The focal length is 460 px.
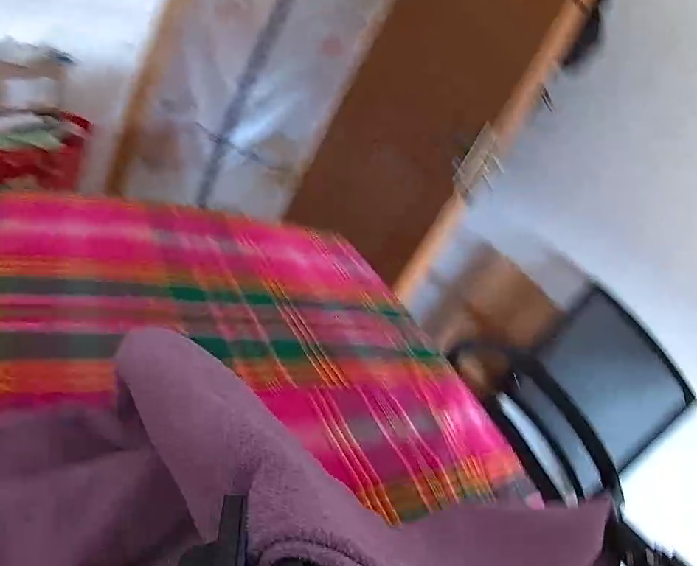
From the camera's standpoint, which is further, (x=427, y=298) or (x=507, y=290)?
(x=427, y=298)

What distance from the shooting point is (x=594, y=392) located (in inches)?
41.14

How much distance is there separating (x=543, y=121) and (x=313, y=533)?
4.882 ft

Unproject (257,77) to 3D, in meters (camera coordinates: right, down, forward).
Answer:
(-0.301, -0.808, 1.594)

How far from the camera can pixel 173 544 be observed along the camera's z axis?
0.161 metres

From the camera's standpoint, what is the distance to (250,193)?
1.902m

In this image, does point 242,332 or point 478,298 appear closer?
point 242,332

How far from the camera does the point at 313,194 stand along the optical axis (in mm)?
1797

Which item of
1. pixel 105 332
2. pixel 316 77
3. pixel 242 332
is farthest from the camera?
pixel 316 77

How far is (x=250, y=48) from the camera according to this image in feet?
4.934

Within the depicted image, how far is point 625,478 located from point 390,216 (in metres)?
0.929

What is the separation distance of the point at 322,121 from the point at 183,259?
5.123 feet

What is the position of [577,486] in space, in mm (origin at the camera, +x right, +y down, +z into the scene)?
(650, 495, 1032)

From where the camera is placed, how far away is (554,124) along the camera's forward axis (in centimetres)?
126.4

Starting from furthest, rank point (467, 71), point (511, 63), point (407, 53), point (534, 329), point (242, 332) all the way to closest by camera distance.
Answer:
point (407, 53) > point (534, 329) > point (467, 71) > point (511, 63) > point (242, 332)

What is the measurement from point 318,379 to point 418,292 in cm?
127.0

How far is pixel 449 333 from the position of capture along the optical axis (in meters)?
1.469

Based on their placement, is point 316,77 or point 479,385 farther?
point 316,77

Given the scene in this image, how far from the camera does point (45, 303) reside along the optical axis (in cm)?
30.5

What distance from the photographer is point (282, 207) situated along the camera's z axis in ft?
6.695

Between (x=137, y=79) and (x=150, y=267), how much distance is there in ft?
3.293

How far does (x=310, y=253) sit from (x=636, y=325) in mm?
879

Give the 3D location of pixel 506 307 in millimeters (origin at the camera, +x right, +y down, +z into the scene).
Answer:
(482, 55, 1326)
